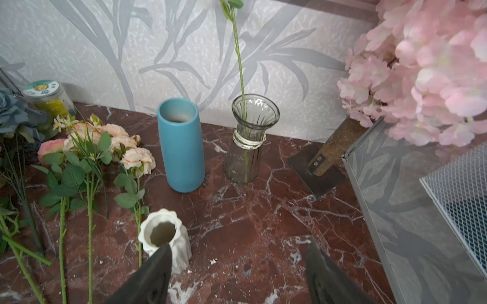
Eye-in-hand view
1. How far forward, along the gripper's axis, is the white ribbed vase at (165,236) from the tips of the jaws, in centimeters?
11.9 cm
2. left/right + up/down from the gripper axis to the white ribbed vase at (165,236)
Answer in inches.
left 4.5 in / down 5.4 in
